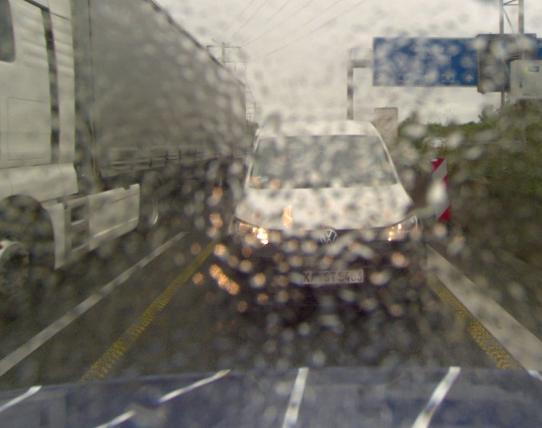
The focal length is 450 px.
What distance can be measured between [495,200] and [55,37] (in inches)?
226

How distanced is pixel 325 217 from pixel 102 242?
3.24 metres

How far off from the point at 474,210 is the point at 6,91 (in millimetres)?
6390

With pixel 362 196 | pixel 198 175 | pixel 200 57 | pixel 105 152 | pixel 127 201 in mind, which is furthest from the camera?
pixel 198 175

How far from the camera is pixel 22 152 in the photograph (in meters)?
4.29

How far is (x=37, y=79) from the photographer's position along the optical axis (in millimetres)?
4426

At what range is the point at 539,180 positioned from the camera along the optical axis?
17.5 feet

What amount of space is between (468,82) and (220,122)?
30.7m

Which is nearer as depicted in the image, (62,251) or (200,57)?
(62,251)

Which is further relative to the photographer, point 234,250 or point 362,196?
point 362,196

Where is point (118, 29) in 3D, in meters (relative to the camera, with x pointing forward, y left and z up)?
(6.23, 2.16, 2.64)

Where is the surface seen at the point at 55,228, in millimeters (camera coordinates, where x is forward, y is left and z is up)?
(4820, 2165, -115)

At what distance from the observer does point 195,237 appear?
820cm

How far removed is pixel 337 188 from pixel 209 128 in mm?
7147

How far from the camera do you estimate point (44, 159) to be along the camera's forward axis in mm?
4608

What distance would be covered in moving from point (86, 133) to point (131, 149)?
49.8 inches

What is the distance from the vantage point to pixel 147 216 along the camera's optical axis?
307 inches

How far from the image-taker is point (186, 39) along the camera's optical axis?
940cm

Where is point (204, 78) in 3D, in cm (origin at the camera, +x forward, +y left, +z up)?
(1105, 165, 344)

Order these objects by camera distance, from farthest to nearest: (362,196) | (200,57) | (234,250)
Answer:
1. (200,57)
2. (362,196)
3. (234,250)

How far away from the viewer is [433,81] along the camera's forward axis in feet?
119

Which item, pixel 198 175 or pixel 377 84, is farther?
pixel 377 84

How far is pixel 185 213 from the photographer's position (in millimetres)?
10879
